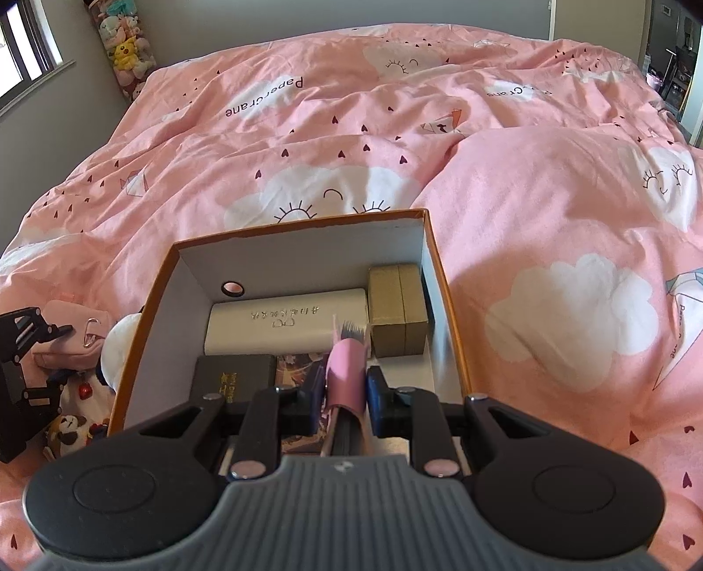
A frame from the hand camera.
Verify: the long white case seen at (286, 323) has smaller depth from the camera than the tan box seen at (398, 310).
nope
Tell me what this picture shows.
A black gripper holds a pink item with bristles over an open box containing several smaller cases and boxes, on a bed with a pink patterned cover.
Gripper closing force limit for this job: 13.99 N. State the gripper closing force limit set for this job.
The gripper closing force limit is 13.99 N.
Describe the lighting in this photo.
The scene is lit by soft, fairly even daylight.
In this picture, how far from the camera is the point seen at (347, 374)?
That's 5.0in.
